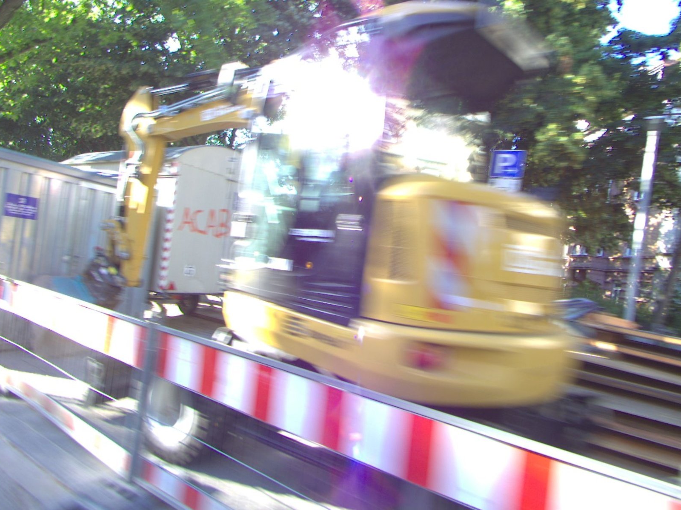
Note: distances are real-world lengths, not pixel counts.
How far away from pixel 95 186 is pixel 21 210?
86cm

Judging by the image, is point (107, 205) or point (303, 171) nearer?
point (303, 171)

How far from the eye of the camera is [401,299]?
2000 mm

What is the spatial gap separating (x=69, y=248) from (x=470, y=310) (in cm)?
525

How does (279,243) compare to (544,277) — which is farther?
(279,243)

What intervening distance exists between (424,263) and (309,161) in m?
0.84

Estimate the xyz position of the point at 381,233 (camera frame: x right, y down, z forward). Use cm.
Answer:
(20, -10, 204)

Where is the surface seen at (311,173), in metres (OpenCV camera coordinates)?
(-0.17, -0.46, 2.46)

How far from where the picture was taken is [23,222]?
194 inches

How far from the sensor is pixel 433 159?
2305 millimetres

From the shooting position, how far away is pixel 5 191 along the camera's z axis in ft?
15.7

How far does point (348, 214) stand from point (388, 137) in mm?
428

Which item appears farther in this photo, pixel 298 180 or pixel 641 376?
pixel 641 376

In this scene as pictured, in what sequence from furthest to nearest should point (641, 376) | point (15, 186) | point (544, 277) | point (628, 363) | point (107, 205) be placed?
point (107, 205), point (15, 186), point (628, 363), point (641, 376), point (544, 277)

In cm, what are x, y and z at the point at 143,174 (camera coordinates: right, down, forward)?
(-220, -87, 478)

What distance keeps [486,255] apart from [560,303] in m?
0.89

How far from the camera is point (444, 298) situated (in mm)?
1912

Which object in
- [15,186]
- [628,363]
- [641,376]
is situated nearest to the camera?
[641,376]

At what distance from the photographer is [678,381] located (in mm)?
3395

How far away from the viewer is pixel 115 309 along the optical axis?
18.0 feet

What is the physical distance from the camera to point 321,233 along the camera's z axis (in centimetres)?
234

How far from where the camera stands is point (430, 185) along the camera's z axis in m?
2.05

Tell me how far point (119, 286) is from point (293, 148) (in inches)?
127
